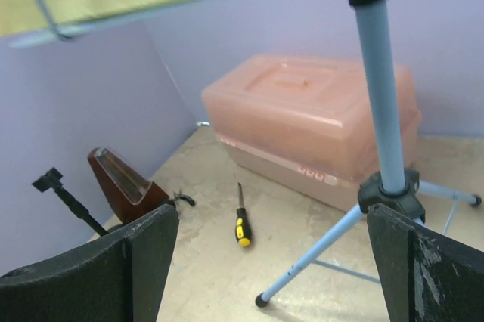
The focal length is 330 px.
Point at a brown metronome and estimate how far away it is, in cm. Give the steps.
Pixel: (134, 195)
Endpoints: (108, 202), (137, 173)
Apparent span = √((137 − 108)² + (202 − 173)²) = 41 px
Real span ≈ 9.5 cm
Depth = focal length × real span ÷ apparent span = 330 × 9.5 ÷ 41 = 76.5 cm
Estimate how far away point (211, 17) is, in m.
0.796
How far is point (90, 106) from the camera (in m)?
0.829
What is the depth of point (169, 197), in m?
0.829
